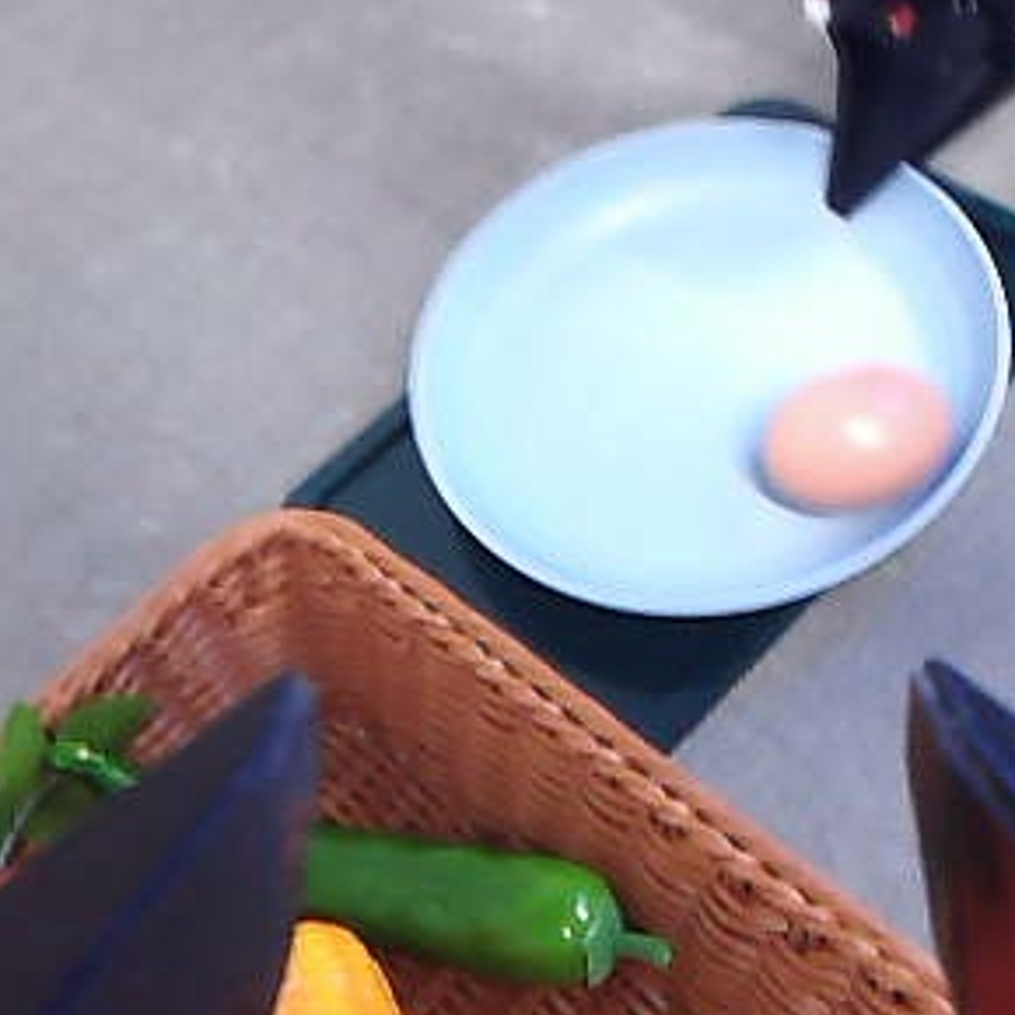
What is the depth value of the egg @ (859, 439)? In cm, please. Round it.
51
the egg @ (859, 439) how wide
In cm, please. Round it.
6
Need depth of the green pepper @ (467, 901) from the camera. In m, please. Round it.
0.42
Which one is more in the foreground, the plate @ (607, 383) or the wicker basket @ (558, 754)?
wicker basket
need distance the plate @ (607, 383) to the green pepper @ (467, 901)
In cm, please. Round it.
21
